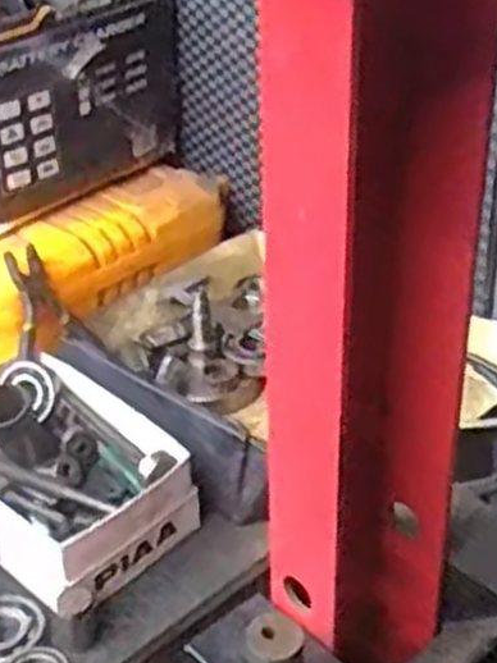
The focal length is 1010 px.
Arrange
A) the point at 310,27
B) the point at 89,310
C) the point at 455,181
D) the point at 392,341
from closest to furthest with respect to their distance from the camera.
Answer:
the point at 310,27, the point at 455,181, the point at 392,341, the point at 89,310

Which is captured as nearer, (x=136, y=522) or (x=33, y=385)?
(x=136, y=522)

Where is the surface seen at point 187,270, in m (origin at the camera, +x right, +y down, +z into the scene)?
(-0.064, -0.064, 1.062)

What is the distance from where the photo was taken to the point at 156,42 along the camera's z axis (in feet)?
3.238

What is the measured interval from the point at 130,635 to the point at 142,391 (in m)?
0.210

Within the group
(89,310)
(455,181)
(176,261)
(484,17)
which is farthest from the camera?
(176,261)

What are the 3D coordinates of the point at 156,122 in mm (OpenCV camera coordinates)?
(-94, -215, 1030)

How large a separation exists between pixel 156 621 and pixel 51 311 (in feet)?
0.985

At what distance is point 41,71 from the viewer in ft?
2.924

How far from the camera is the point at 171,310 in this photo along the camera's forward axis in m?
1.008

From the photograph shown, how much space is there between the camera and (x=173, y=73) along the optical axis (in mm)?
1020

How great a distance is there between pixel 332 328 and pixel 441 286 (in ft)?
0.281

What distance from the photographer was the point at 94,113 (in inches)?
38.01

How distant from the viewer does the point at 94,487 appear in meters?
0.803

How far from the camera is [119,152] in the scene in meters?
1.011

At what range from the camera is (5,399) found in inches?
30.09

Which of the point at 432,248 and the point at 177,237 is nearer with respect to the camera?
the point at 432,248

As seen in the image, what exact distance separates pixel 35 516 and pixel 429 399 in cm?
35.5

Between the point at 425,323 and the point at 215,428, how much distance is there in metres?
0.330

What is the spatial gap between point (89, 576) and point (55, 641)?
0.052 m

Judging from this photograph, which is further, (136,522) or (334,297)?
(136,522)

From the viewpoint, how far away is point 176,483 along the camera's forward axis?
76.0 cm

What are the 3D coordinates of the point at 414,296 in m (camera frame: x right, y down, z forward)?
(0.080, -0.017, 0.504)
